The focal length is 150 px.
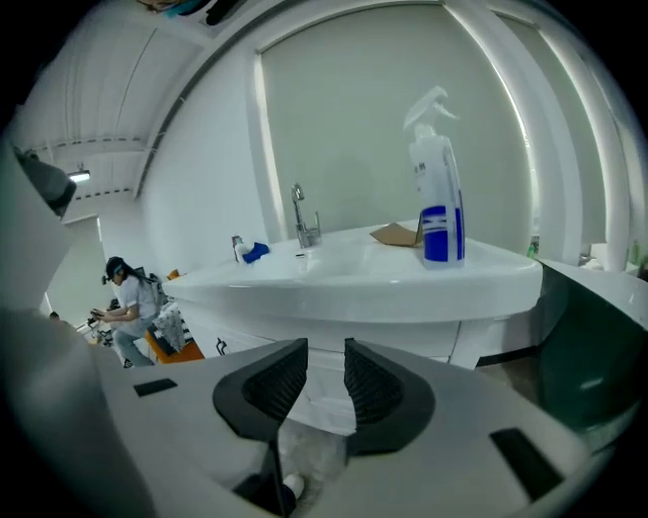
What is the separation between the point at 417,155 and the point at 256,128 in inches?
40.80

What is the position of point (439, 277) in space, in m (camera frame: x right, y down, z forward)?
(0.107, 0.012, 0.120)

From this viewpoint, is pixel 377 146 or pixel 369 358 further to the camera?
pixel 377 146

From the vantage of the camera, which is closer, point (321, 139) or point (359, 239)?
point (359, 239)

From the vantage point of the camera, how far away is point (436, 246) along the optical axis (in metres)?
0.17

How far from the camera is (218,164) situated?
31.44 inches

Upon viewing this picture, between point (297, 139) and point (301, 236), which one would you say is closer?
point (301, 236)

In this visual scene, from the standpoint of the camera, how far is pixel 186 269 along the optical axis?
54.81 inches

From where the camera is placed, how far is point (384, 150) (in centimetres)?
61.5

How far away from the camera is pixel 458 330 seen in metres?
0.15

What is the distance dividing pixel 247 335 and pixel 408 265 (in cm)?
38.3

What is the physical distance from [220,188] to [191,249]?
31.25 inches

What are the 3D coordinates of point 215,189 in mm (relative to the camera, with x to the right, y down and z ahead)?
(-762, -525, 866)

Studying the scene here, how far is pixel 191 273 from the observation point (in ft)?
2.00

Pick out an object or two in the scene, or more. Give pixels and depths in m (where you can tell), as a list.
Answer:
- sink (385, 272)
- faucet (301, 219): 0.626 m
- white drawer fronts (245, 340): 0.343 m

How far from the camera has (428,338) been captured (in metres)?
0.16

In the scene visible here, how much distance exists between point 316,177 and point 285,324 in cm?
78.9

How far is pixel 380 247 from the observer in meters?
0.44
